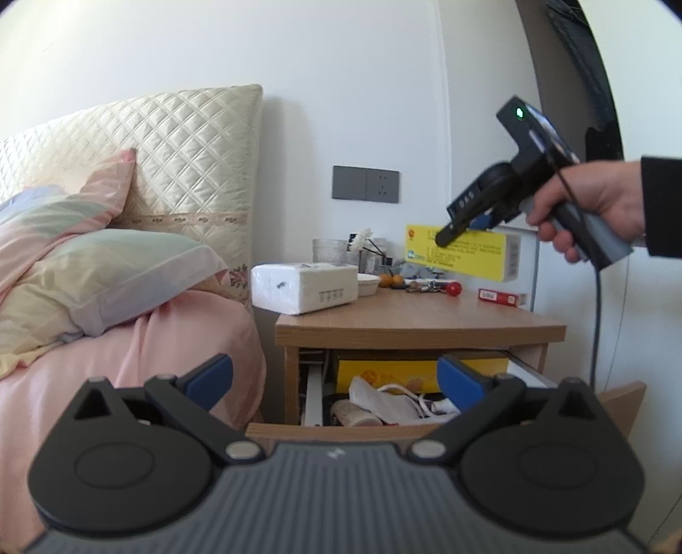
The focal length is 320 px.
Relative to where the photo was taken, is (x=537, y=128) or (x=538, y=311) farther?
(x=538, y=311)

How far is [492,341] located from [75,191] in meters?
0.804

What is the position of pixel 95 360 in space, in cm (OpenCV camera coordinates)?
(-22.5, 7.0, 22.0)

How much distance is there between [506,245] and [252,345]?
43.3 centimetres

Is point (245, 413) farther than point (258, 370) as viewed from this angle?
No

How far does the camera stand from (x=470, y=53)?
721 mm

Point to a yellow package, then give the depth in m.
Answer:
[392, 373], 0.407 m

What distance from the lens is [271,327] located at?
0.771 metres

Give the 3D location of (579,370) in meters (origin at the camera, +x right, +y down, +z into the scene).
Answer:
(0.636, 0.227, 0.635)

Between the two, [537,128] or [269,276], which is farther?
[269,276]

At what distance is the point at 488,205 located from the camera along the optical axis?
284 millimetres

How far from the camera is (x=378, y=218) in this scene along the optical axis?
0.800m

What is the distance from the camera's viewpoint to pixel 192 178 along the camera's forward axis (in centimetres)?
60.3

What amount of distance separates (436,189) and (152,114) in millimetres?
763

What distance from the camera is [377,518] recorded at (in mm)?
41

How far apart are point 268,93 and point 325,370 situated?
0.721m

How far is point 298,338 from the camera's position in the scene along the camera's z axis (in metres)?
0.346

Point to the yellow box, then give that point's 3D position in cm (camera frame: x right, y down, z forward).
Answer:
[473, 253], at (15.1, -3.5, 33.1)

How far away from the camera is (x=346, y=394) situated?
0.396 metres
